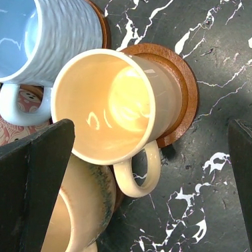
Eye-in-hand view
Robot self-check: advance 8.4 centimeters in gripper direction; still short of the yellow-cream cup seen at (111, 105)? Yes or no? No
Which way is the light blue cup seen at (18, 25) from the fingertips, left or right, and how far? 13.7 centimeters left
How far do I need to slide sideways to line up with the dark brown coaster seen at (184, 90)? 3.0 centimeters right
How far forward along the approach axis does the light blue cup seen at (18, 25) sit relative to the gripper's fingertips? About 14.2 centimeters
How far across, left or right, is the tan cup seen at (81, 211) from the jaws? 5.8 centimeters left
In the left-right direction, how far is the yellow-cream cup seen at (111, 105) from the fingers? 3.7 centimeters left
